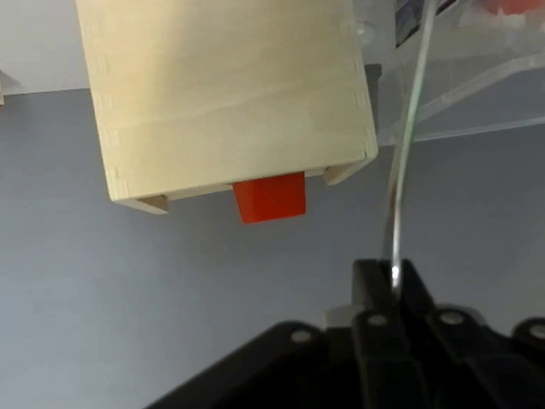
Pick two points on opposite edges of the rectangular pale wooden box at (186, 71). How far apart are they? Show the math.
Physical size ≈ 13.9 cm
Edge pixels: (91, 87), (357, 43)
Size in the image = √((357 - 91)² + (87 - 43)²) = 270 px
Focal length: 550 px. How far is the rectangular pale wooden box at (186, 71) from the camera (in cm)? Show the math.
Distance from the camera = focal length · physical size / size in the image = 550 · 13.9 / 270 = 28.3 cm
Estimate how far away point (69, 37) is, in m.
0.42
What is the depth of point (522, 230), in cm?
62.1
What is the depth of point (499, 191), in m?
0.62
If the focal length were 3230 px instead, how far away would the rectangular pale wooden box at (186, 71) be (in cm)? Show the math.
Distance from the camera = focal length · physical size / size in the image = 3230 · 13.9 / 270 = 166.3 cm
